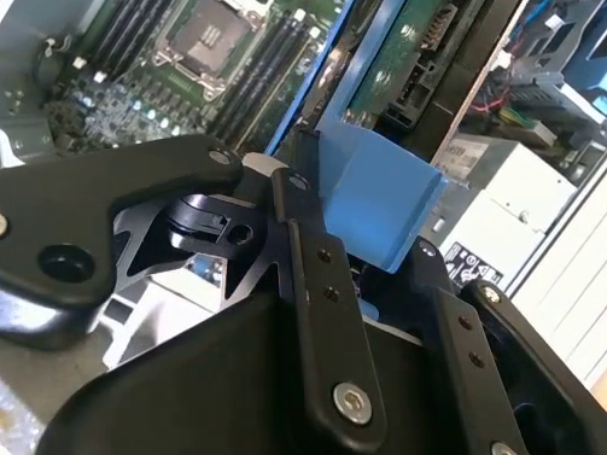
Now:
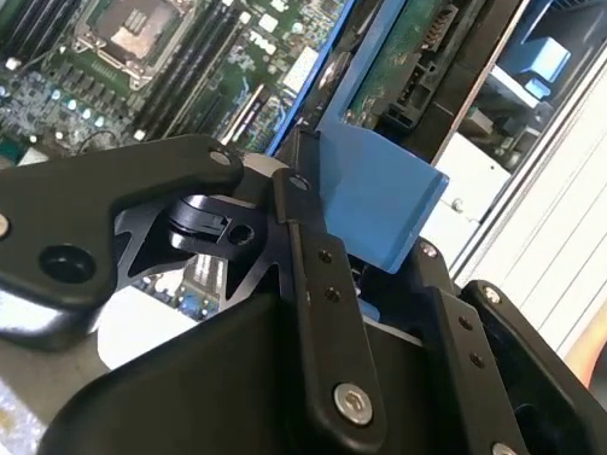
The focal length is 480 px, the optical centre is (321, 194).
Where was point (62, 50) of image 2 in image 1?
[142, 63]
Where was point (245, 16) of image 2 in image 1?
[315, 31]
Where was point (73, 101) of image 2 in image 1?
[151, 111]
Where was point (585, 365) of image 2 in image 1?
out of view
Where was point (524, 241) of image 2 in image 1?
[574, 248]
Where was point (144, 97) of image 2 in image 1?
[216, 107]
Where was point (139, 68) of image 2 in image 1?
[213, 80]
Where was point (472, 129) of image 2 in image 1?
[533, 141]
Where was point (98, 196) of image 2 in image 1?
on the gripper
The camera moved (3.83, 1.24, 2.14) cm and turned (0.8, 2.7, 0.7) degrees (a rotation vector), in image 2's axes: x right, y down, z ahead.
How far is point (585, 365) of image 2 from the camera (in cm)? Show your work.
Match in image 1: out of view, so can't triangulate
Depth ≈ 68.9 cm
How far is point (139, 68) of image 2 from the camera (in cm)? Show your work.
Match in image 1: (213, 80)
Lens distortion: small
Corrected for the turn = (213, 80) rotated by (-0.8, -2.7, -0.7) degrees = (188, 87)
Parallax in x = 188 - 139 = 49 px
Pixels from centre = 188 - 321 = -133 px
Depth = (focal length × move right - pixels from centre × move ahead) / parallax = (480 × 3.83 - (-133) × 2.14) / 49 = (1838.4 - (-284.62)) / 49 = 2123.02 / 49 = 43.3 cm
